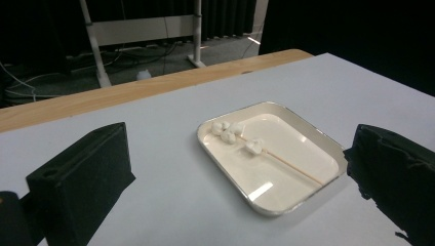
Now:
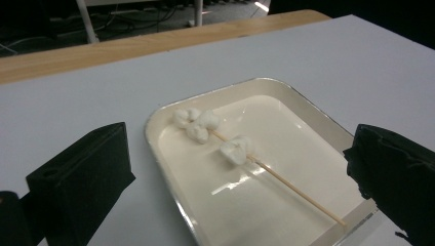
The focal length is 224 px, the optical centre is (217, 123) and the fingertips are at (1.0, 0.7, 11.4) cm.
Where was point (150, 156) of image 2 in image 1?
[200, 152]
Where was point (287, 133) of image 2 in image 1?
[285, 137]
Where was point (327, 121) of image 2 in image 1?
[313, 129]
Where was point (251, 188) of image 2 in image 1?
[266, 168]
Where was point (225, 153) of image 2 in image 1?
[249, 147]
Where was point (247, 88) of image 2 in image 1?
[257, 109]
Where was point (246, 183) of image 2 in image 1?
[263, 166]
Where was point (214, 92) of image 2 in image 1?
[236, 112]
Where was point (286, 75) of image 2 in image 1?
[282, 100]
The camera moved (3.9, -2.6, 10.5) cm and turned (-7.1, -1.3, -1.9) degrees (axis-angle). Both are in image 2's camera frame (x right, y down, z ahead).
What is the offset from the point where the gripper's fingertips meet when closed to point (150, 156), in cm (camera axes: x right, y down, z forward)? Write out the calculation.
Match in image 1: (200, 152)
Lens distortion: small
With the camera's turn undone = (200, 152) rotated by (7.1, 1.3, 1.9) degrees = (205, 124)
Disparity in x = 205 - 150 = 55 px
Pixels from centre = 205 - 217 = -12 px
Depth = (focal length · move right - pixels from centre · move ahead) / disparity = (224 · 3.9 - (-12) · 10.5) / 55 = (873.6 - (-126)) / 55 = 999.6 / 55 = 18.2 cm
Right of the camera = (x - centre x) · depth / focal length = (150 - 217) · 18.2 / 224 = -5.4 cm
Down from the camera = (y - centre y) · depth / focal length = (156 - 123) · 18.2 / 224 = 2.7 cm
Offset = (right, down, depth) - fingertips = (-5.4, 2.7, 18.2) - (1.0, 0.7, 11.4) = (-6.4, 2.0, 6.8) cm
Between the fingers? no
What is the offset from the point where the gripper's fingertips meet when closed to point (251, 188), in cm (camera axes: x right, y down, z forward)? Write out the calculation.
Match in image 1: (266, 168)
Lens distortion: small
With the camera's turn undone = (266, 168) rotated by (7.1, 1.3, 1.9) degrees = (269, 141)
Disparity in y = 141 - 188 = -47 px
Pixels from centre = 141 - 123 = 18 px
Depth = (focal length · move down - pixels from centre · move ahead) / disparity = (224 · (-2.6) - 18 · 10.5) / (-47) = (-582.4 - 189) / (-47) = -771.4 / (-47) = 16.4 cm
Right of the camera = (x - centre x) · depth / focal length = (251 - 217) · 16.4 / 224 = 2.5 cm
Down from the camera = (y - centre y) · depth / focal length = (188 - 123) · 16.4 / 224 = 4.8 cm
Offset = (right, down, depth) - fingertips = (2.5, 4.8, 16.4) - (1.0, 0.7, 11.4) = (1.5, 4.1, 5.0) cm
Between the fingers? no
